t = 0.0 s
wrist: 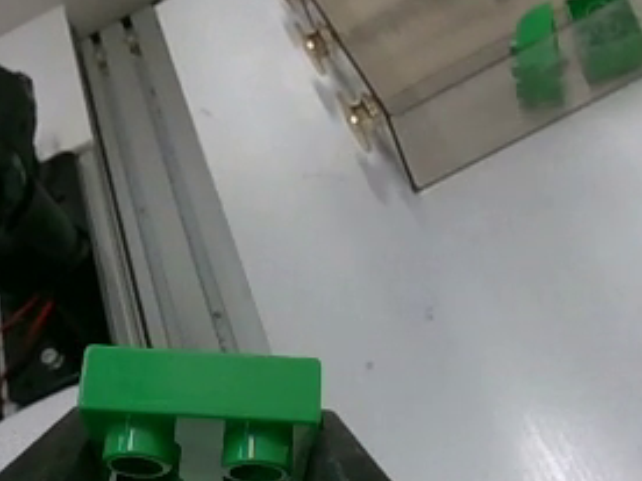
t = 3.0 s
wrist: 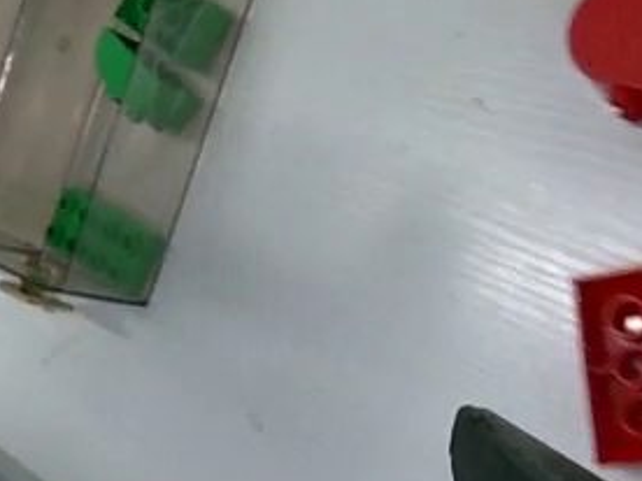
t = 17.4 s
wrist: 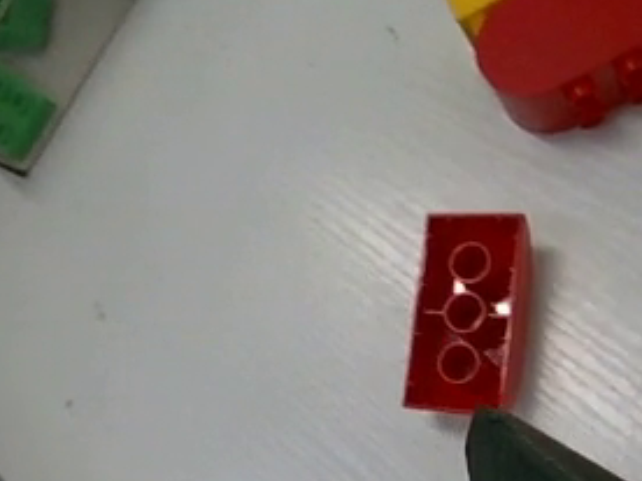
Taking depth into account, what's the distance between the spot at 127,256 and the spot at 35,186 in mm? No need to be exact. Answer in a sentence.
A straight line from the spot at 127,256 to the spot at 35,186 would be 67 mm long.
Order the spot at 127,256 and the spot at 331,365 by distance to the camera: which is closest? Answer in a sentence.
Out of the spot at 127,256 and the spot at 331,365, closest to the camera is the spot at 331,365.
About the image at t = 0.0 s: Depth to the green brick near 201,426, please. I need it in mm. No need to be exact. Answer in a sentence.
Seen from the camera, the green brick near 201,426 lies at a depth of 121 mm.
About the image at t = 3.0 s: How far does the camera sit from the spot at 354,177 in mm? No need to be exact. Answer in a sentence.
The spot at 354,177 lies at roughly 388 mm from the camera.
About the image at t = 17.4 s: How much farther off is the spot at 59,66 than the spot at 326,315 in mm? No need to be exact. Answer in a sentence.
The camera's distance to the spot at 59,66 is greater than its distance to the spot at 326,315 by 70 mm.
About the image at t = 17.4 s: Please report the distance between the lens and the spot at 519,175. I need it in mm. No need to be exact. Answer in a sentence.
The camera is separated from the spot at 519,175 by 315 mm.
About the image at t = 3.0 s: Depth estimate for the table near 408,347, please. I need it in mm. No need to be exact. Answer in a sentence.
The table near 408,347 has a depth from the camera of 361 mm.
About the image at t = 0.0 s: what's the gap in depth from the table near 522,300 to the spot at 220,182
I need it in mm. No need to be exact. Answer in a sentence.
From the camera, the spot at 220,182 is more distant than the table near 522,300 by 127 mm.
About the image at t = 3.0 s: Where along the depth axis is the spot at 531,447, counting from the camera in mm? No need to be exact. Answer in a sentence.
The camera is separated from the spot at 531,447 by 123 mm.
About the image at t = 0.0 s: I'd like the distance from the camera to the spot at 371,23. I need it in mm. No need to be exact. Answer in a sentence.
The depth of the spot at 371,23 is 626 mm.
